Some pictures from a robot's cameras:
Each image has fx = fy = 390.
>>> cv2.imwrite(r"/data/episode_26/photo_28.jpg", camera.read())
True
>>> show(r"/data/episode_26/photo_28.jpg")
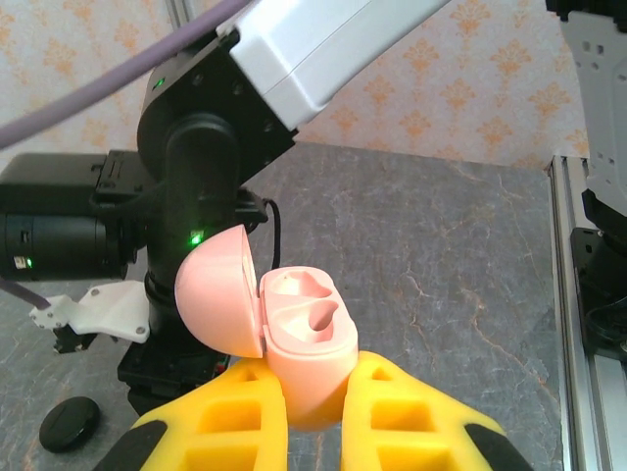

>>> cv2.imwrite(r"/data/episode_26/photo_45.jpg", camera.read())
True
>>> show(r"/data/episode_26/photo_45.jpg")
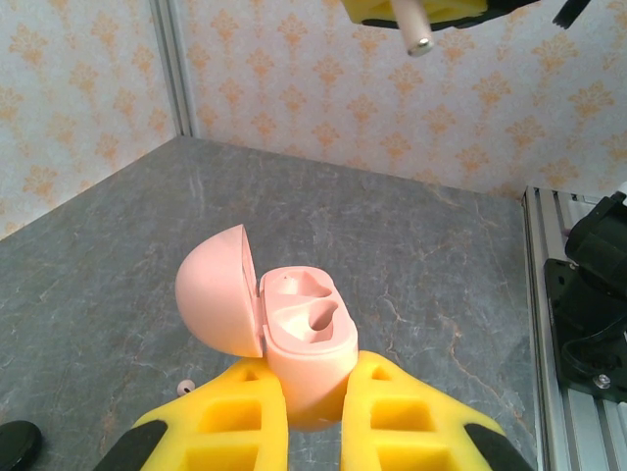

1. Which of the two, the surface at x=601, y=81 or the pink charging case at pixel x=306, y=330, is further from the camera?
the surface at x=601, y=81
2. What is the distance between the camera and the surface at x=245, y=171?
about 72.0 cm
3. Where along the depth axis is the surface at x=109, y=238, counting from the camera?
about 55.4 cm
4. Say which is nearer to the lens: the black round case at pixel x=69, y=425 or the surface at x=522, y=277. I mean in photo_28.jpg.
the black round case at pixel x=69, y=425
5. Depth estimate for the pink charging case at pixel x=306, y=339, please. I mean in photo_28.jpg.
about 8.5 cm
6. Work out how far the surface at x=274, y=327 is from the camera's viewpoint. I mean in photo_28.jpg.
about 8.2 cm
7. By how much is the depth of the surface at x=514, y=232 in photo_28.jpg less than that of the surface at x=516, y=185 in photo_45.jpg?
16.8 cm
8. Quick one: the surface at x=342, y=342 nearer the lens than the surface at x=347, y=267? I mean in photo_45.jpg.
yep
